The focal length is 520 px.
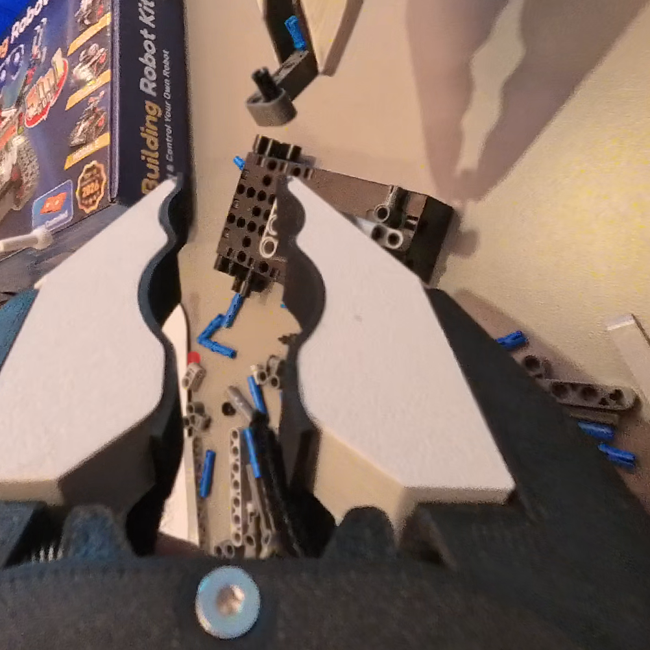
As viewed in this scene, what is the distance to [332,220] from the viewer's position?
11.3 centimetres

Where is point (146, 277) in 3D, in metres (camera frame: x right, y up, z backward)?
(-0.033, 0.009, -0.092)

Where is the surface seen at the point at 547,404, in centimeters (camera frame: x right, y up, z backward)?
(3.0, -1.0, -8.2)

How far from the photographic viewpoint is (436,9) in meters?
0.229

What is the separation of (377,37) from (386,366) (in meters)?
0.220

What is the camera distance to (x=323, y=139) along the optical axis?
0.860ft

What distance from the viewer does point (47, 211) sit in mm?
308

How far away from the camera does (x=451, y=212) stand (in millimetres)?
223

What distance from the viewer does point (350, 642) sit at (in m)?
0.053

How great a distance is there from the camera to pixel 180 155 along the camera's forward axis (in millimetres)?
309

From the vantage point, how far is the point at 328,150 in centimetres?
25.9

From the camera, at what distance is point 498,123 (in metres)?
0.215

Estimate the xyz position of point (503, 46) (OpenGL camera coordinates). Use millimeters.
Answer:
(72, 116, -213)
